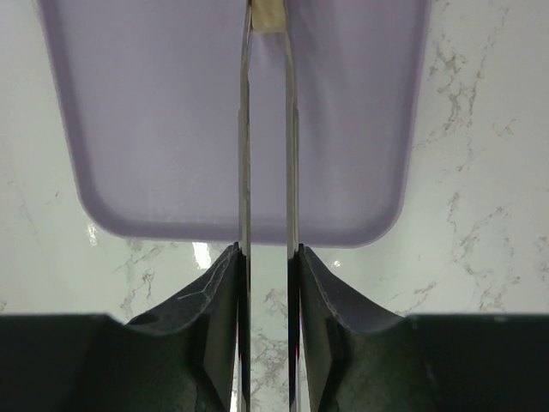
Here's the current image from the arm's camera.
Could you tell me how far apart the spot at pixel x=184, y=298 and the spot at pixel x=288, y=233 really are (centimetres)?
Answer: 15.2 centimetres.
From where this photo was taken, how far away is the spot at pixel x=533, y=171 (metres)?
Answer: 0.214 metres.
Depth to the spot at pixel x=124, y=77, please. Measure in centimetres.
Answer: 21.3 centimetres.
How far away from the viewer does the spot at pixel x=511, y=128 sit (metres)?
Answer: 0.206 metres.
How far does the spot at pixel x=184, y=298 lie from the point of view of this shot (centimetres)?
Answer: 8.9 centimetres.
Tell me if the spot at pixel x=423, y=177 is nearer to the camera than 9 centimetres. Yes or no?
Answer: No.
